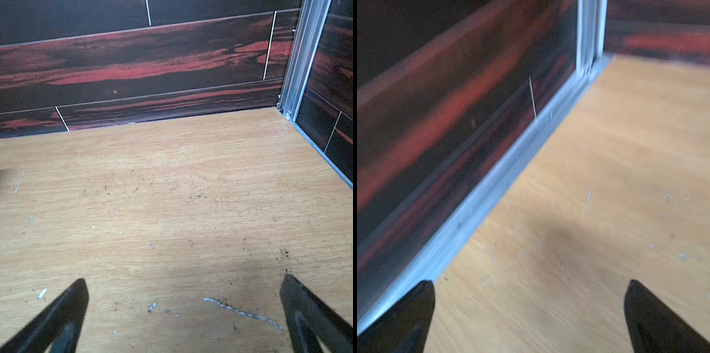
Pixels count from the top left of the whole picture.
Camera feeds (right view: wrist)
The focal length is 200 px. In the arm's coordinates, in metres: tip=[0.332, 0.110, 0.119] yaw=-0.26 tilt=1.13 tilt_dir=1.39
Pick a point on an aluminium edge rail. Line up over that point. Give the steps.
Aluminium edge rail: at (480, 198)
Spot straight below the gripper: (546, 314)
Gap right in the image ≈ -0.084 m
Gap up in the image ≈ 0.130 m
Image right, in the arm's axes = (cos(yaw), sin(yaw)) = (cos(-0.26), sin(-0.26)) = (0.966, -0.257)
Image up, in the arm's axes = (-sin(yaw), cos(yaw)) = (0.257, 0.966)
Move = gap right × image right + gap up × image up = -0.084 × (0.966, -0.257) + 0.130 × (0.257, 0.966) = (-0.048, 0.147) m
Target = tip + move = (0.332, 0.110) + (-0.048, 0.147) = (0.284, 0.257) m
Length of the move = √((-0.048)² + 0.147²) = 0.155 m
Already lined up (within 0.02 m)? 0.155 ≥ 0.02, so no
